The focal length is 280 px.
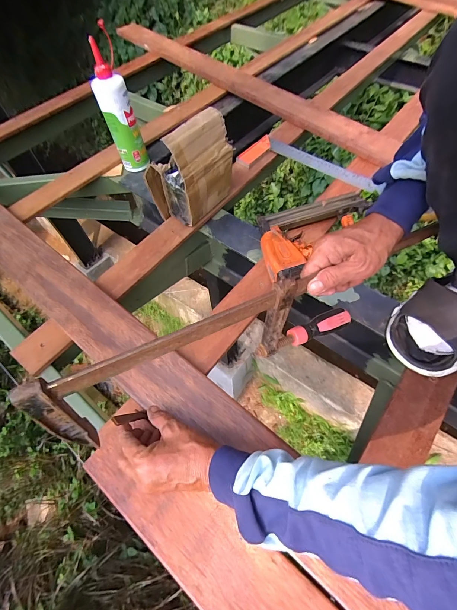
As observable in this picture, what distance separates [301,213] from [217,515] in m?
0.494

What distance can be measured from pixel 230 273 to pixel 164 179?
281 mm

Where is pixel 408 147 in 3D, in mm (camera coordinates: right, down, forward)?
(189, -166, 299)

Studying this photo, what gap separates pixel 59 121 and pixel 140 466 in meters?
1.041

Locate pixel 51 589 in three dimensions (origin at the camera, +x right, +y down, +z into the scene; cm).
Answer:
(-108.3, 174.1, 174.4)

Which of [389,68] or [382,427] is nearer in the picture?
[382,427]

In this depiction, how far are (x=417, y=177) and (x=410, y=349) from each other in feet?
0.818

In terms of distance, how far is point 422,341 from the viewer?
1.337 feet

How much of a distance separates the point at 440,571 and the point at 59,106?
46.79 inches

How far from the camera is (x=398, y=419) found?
0.385m

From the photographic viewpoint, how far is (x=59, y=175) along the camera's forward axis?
0.705 meters

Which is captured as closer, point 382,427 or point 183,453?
point 183,453

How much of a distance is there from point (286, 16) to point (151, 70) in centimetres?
139.5

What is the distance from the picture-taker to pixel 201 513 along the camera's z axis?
327mm

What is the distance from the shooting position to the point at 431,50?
170.4 centimetres

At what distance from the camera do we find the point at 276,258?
0.463 metres

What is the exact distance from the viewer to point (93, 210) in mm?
827

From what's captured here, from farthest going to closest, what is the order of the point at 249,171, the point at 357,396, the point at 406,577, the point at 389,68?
the point at 357,396 > the point at 389,68 > the point at 249,171 > the point at 406,577

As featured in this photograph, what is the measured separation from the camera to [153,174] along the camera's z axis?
0.510 meters

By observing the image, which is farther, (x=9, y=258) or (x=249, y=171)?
(x=249, y=171)

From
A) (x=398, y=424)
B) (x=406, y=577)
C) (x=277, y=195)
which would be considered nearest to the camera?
(x=406, y=577)

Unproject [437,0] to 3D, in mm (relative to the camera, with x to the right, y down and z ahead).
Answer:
(849, -1237, 1157)

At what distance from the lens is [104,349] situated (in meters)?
0.431
